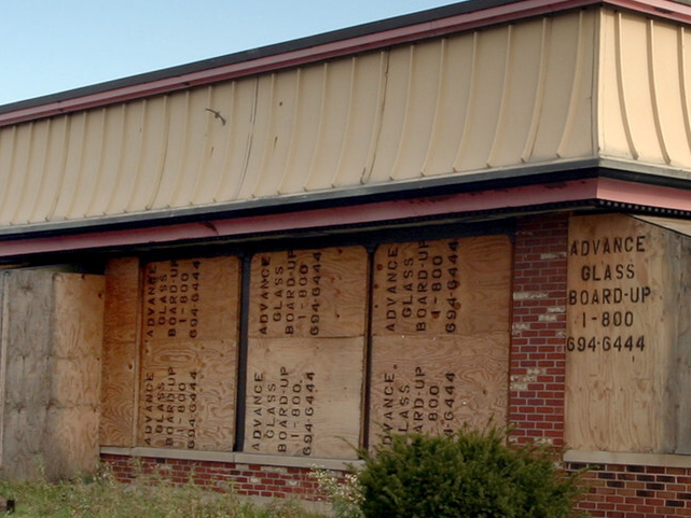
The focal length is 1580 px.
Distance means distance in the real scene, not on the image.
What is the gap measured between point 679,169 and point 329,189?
371cm

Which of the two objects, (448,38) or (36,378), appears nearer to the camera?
(448,38)

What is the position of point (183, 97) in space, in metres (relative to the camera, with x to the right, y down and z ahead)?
(-1.81, -1.83, 17.99)

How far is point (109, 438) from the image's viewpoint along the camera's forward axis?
1937cm

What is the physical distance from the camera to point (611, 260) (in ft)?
44.2

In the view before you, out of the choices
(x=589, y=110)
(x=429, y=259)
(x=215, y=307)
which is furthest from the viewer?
(x=215, y=307)

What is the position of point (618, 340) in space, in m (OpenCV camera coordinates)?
(2.32, 0.70, 13.35)

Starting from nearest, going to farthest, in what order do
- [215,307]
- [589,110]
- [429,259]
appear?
1. [589,110]
2. [429,259]
3. [215,307]

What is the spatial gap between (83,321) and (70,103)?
2665mm

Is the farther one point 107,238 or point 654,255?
point 107,238

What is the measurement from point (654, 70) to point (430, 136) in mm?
2238

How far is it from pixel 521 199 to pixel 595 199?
33.1 inches

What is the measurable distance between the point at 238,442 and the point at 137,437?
2.01 metres

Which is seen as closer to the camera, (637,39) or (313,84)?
(637,39)

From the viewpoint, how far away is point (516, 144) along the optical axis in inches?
534

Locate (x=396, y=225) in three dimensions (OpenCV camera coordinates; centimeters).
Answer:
(51, -33, 1566)

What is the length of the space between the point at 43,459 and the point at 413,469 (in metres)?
8.01

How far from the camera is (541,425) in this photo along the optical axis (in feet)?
45.5

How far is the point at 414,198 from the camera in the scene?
14610 mm

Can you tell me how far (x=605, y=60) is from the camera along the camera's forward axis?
43.0 feet

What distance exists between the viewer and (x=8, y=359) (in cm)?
1941

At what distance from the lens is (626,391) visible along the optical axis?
522 inches

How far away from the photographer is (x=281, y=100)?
16559mm
